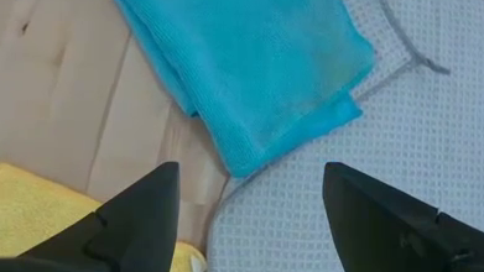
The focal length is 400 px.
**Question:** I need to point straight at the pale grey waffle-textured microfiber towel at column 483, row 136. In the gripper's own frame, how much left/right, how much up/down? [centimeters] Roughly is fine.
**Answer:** 23 cm right; 10 cm down

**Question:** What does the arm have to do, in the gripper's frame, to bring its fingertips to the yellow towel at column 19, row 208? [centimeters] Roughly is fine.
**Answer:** 15 cm left; 11 cm down; 14 cm forward

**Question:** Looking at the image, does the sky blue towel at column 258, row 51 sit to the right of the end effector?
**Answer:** Yes

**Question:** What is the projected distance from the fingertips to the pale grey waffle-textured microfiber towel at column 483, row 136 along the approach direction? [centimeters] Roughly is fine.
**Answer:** About 23 cm

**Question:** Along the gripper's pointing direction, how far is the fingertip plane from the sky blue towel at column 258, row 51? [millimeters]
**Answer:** About 225 mm

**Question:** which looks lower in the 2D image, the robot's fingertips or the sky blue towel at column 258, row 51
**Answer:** The robot's fingertips

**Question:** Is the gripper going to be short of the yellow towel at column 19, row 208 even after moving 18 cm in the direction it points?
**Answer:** No

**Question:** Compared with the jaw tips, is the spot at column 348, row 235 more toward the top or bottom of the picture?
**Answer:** Bottom

